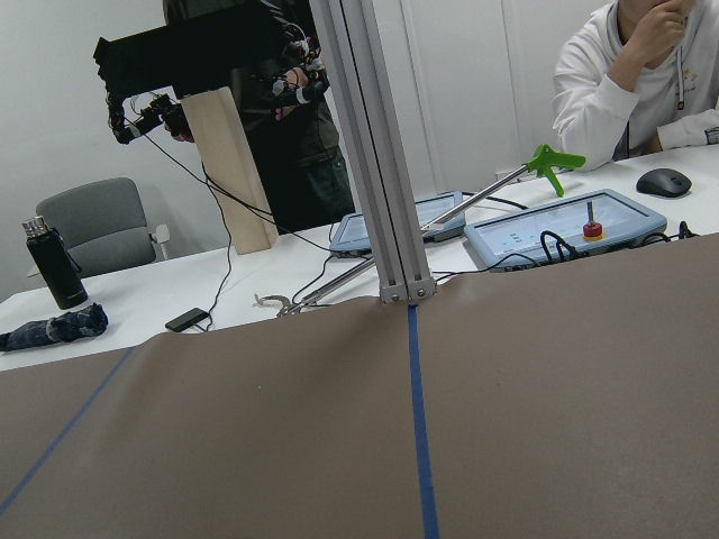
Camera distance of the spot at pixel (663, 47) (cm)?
~105.5 cm
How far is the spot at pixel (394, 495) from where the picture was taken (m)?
~0.385 m
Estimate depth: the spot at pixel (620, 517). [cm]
~32.6 cm
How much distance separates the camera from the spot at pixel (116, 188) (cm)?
~248.2 cm
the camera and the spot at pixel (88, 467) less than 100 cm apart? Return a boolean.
true
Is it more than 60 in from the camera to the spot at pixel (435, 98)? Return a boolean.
true
